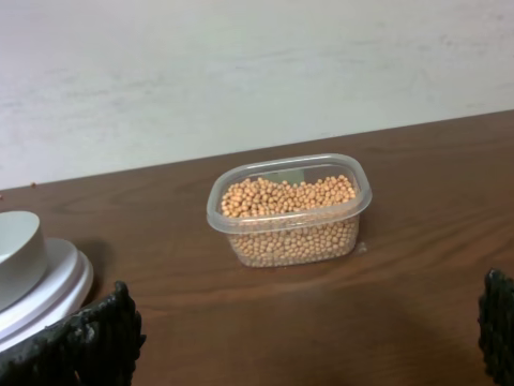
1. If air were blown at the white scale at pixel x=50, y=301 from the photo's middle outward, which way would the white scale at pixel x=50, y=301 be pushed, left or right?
left
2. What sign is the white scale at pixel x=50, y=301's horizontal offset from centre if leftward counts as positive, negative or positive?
positive
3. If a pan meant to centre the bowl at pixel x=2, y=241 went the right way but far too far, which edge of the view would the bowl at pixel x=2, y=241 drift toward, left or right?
right
